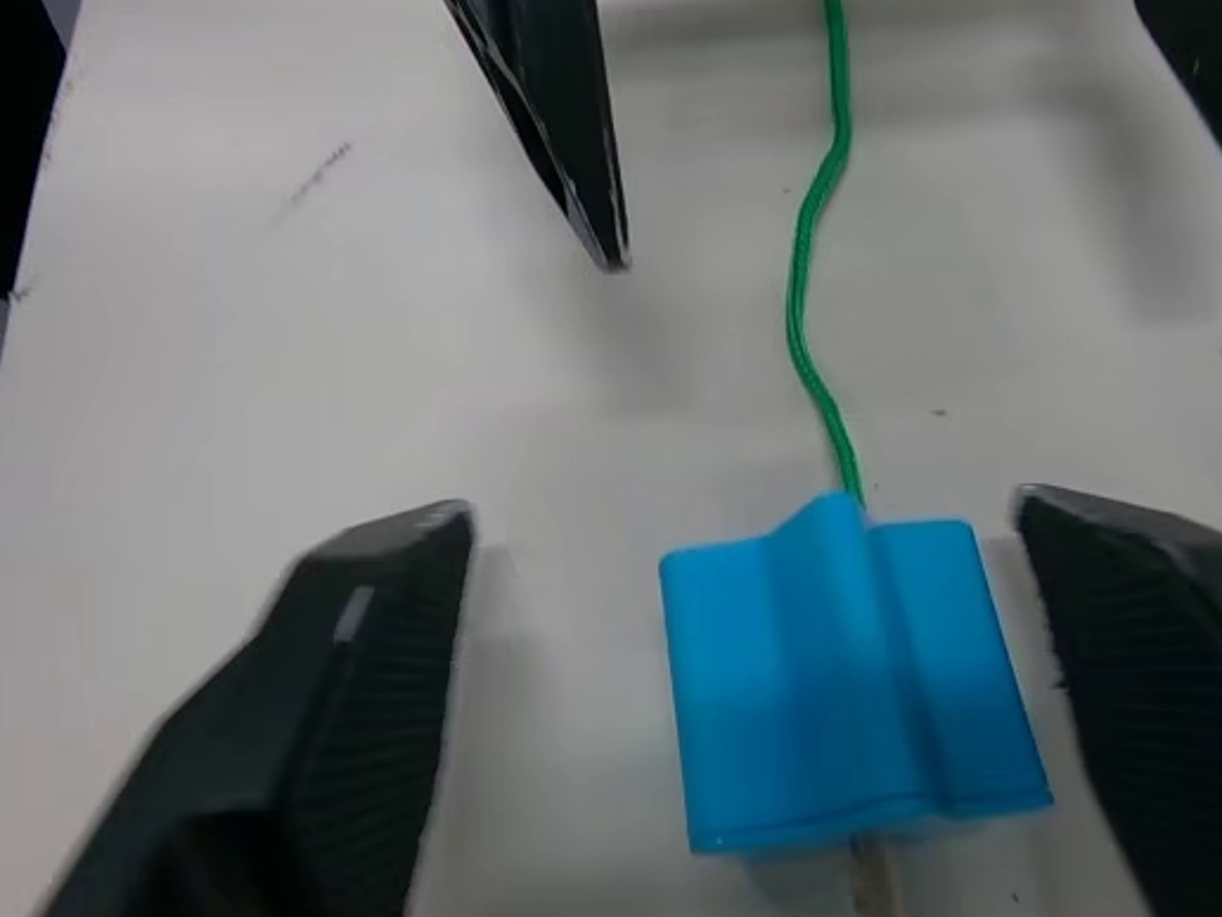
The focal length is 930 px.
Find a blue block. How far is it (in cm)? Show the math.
Location: (839, 664)
Opposite edges: (676, 696), (1003, 638)
Span in pixels = √((1003 - 676)² + (696 - 638)²) = 332 px
Real span ≈ 3.3 cm
Depth = focal length × real span / span in pixels = 930 × 3.3 / 332 = 9.2 cm
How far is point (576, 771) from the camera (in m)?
0.100
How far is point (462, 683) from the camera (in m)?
0.104
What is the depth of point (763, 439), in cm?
11.9
